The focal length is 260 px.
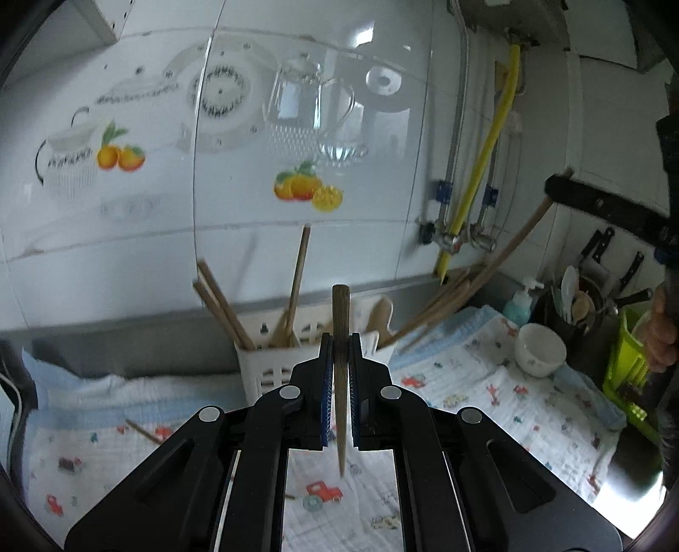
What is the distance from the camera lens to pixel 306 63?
24.3cm

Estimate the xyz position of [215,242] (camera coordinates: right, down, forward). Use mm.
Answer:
(-155, -39, 292)

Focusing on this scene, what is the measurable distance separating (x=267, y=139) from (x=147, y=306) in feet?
0.86

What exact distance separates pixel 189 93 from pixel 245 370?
0.30 meters

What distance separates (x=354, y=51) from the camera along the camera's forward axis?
0.26 meters

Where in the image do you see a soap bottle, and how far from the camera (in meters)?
(520, 304), 0.481 meters

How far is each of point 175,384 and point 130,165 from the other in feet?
0.92

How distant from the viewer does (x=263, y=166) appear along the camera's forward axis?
283 millimetres

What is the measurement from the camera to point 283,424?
65 millimetres

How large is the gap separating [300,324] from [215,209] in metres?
0.17

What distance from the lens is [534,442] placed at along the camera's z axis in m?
0.26

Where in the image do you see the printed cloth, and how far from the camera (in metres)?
[466, 399], 0.356 metres

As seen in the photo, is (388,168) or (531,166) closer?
(388,168)

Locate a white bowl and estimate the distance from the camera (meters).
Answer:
[539, 349], 0.434 meters

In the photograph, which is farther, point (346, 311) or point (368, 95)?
point (368, 95)

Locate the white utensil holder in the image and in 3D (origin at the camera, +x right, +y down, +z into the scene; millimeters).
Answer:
(272, 370), at (-69, 94, 240)

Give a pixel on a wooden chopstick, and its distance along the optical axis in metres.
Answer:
(339, 305), 0.115 metres

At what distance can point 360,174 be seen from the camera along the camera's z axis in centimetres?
35.3

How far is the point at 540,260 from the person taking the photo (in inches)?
19.25

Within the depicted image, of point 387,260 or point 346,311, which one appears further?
point 387,260

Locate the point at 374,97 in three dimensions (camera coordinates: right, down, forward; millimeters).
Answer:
(45, -250, 307)

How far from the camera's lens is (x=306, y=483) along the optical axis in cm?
22.1
